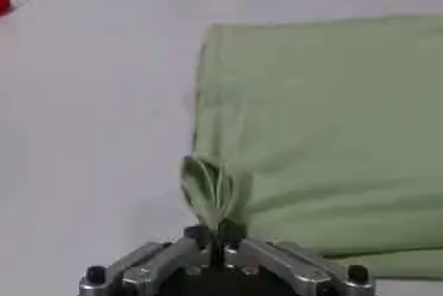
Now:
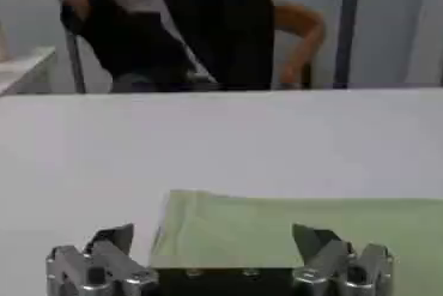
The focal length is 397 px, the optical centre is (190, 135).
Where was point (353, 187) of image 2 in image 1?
[342, 27]
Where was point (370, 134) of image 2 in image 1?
out of view
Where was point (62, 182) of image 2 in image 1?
[102, 37]
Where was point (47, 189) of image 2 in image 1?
[90, 42]
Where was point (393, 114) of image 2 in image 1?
out of view
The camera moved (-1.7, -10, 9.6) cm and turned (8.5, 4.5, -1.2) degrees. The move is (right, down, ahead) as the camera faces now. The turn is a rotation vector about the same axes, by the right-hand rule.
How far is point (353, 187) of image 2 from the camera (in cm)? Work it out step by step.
Same point in image 1: (342, 27)
Lens distortion: small
Corrected for the turn = (342, 27) rotated by (-8.5, -4.5, 1.2) degrees = (305, 93)
Parallax in y = 93 - 187 = -94 px
Pixels from centre = 93 - 135 = -42 px
Depth = (focal length · move down - pixels from centre · move ahead) / parallax = (397 · (-10) - (-42) · 9.6) / (-94) = (-3970 - (-403.2)) / (-94) = -3566.8 / (-94) = 37.9 cm
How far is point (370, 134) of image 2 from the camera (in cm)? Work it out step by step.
Same point in image 1: out of view, so can't triangulate
Estimated depth ≈ 46.1 cm
